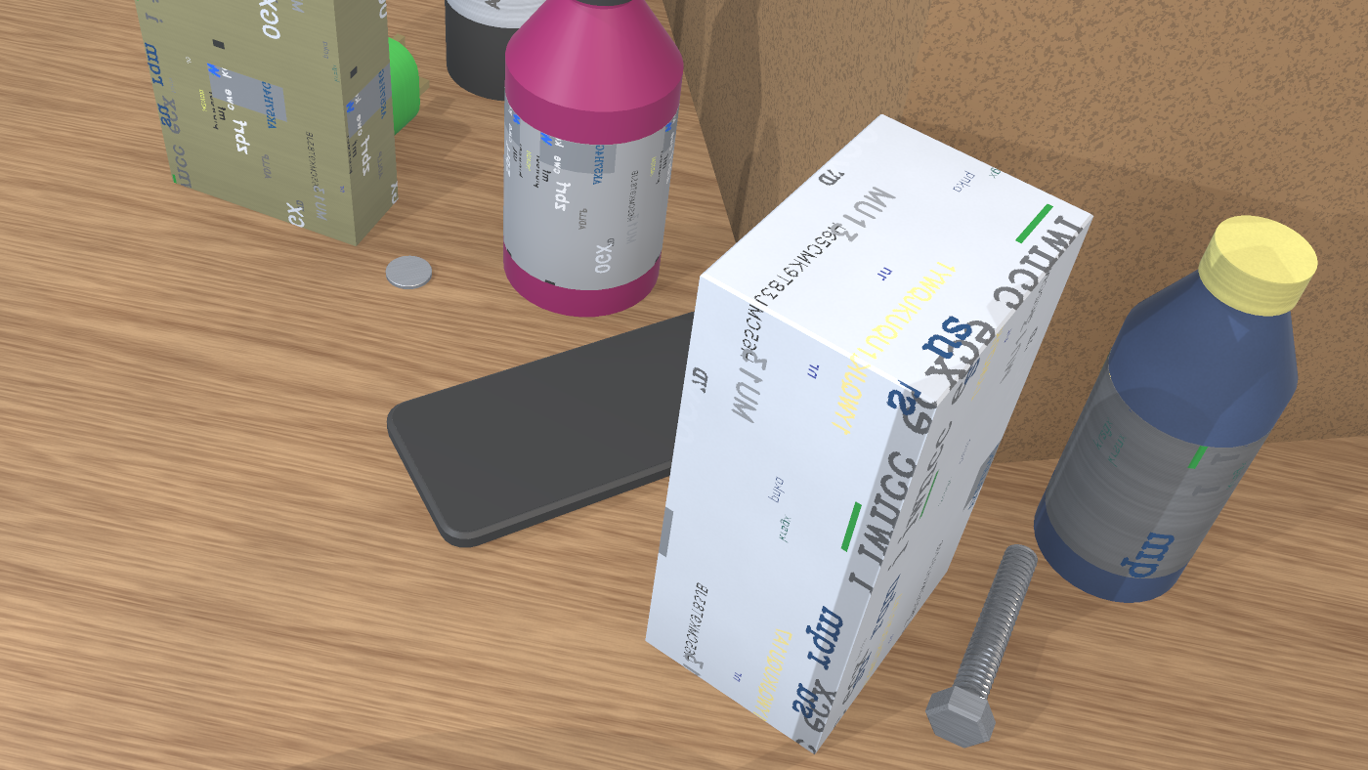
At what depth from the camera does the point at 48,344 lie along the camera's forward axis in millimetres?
519

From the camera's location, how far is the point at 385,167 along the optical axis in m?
0.573

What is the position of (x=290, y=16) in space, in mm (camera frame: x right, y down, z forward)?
(-143, -134, 501)

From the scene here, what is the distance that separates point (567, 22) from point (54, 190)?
0.248 metres

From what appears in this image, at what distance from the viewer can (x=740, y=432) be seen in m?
0.363

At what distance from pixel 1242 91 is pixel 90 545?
0.394 metres

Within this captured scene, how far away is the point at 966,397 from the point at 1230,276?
11.0 centimetres

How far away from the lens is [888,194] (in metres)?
0.366

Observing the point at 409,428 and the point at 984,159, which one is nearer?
the point at 984,159

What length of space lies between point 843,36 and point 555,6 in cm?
10.8

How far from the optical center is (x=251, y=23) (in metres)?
0.510

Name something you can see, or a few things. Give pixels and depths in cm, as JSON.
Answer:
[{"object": "phone", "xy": [546, 433], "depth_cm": 50.3}, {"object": "bolt", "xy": [983, 656], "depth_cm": 44.9}]

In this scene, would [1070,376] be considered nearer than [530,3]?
Yes

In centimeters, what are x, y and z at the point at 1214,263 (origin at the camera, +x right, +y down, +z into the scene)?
(15.6, -3.6, 40.4)

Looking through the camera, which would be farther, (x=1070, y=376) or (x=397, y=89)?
(x=397, y=89)

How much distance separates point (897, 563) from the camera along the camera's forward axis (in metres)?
0.382

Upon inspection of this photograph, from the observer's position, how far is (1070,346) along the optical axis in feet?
1.586

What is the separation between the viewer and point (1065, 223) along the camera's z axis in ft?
1.198
